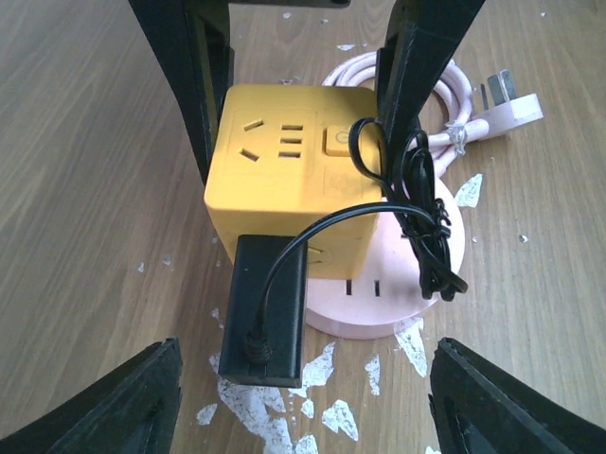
Which way, left or right in the image, would the black plug block located at (258, 251) be shoved if the round pink socket were pushed straight into it?
Answer: left
If you packed items into a bag while scanning the picture left to right, would the round pink socket go in after the black plug block located at (258, 251)?
Answer: yes
Going from the bottom of the image toward the top, which do you get to later: the yellow plug or the black plug block located at (258, 251)?
Answer: the yellow plug
